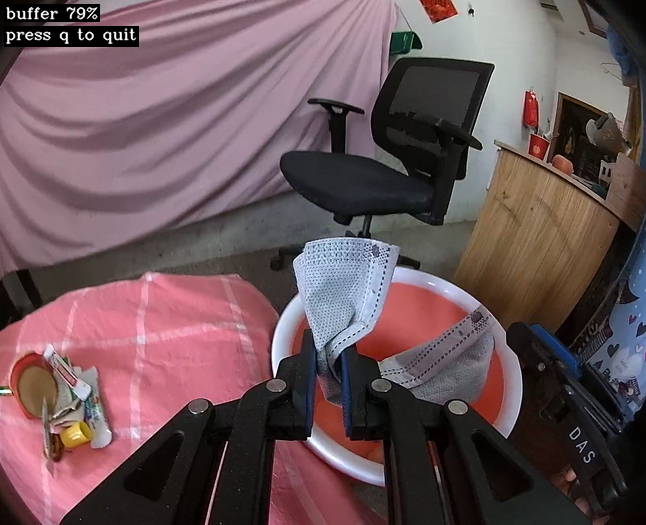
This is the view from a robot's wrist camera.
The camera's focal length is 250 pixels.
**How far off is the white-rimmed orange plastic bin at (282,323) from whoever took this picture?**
25.2cm.

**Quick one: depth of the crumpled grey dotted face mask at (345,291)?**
Close to 11.4cm.

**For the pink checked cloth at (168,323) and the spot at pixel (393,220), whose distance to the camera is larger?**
The spot at pixel (393,220), by depth.

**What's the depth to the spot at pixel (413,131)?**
Estimated at 74.3cm.

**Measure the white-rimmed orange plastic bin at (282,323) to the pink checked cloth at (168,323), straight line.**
~12.1cm

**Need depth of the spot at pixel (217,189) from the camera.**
Close to 83.5cm.

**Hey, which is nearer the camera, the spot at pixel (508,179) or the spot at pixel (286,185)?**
That's the spot at pixel (508,179).

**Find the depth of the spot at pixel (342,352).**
10.0cm, roughly.

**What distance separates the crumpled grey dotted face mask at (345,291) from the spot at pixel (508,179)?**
~64.9cm

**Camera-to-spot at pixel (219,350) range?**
It's 20.9cm away.

